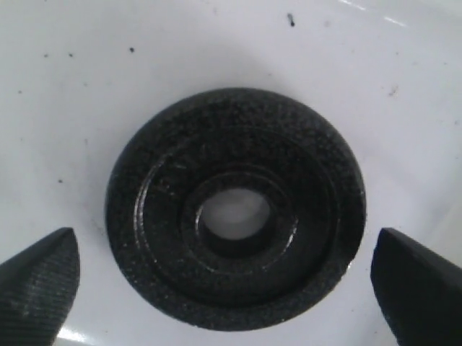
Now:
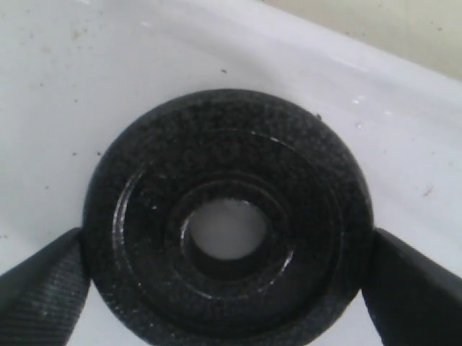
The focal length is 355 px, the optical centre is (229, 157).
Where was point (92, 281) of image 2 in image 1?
on the gripper
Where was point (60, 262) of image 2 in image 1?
on the gripper
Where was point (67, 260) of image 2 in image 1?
on the gripper
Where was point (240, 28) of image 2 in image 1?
out of view
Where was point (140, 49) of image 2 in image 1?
out of view
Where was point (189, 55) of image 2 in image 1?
out of view
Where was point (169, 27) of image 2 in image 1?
out of view
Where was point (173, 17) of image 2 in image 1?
out of view
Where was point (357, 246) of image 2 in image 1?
moved
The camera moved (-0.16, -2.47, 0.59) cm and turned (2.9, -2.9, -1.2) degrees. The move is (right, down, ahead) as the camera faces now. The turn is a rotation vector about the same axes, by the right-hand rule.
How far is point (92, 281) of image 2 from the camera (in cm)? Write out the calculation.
In image 1: it moves with the camera, so can't triangulate
Depth by eye ≈ 10.9 cm
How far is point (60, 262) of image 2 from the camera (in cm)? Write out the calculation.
In image 1: it moves with the camera, so can't triangulate
Depth by eye ≈ 9.3 cm
